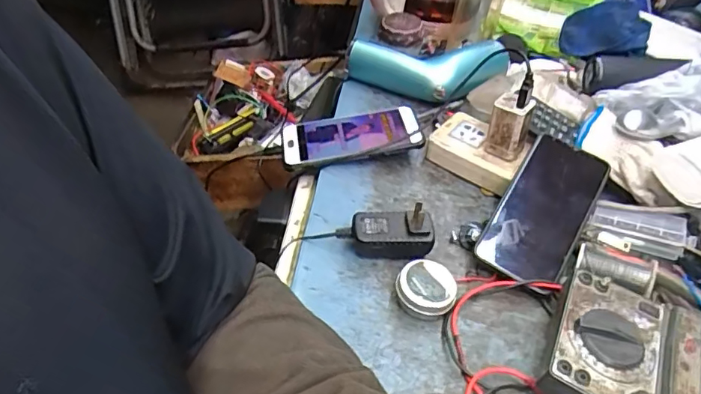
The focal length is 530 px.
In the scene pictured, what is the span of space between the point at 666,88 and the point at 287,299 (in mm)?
522

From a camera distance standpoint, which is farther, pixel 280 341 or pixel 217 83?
pixel 217 83

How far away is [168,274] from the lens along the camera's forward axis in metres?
0.279

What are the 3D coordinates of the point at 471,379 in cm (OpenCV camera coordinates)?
(9.2, 13.9, 40.2)

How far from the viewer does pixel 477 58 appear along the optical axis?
0.643m

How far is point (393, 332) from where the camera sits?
1.423 ft

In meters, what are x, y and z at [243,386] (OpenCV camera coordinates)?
(-0.061, 0.108, 0.300)

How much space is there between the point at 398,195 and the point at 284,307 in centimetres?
24.4

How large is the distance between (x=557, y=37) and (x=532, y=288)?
1.437ft

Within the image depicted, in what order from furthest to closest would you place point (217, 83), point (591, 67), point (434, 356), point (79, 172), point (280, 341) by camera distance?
point (217, 83), point (591, 67), point (434, 356), point (280, 341), point (79, 172)

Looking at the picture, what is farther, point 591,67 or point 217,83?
point 217,83

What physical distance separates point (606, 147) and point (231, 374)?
0.446m

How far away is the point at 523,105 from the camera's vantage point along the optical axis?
1.714ft

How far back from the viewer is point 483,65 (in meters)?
0.629

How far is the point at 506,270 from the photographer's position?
18.65 inches

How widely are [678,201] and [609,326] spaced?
20.3 centimetres

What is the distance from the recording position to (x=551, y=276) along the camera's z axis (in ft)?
1.540

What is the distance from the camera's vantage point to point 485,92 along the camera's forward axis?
0.619 m

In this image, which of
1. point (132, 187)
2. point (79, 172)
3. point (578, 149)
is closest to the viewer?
point (79, 172)

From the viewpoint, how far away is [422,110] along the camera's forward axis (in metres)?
0.681

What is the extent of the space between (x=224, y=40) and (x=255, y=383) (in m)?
1.839

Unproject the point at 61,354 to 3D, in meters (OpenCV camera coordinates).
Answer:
(-0.108, 0.059, 0.198)
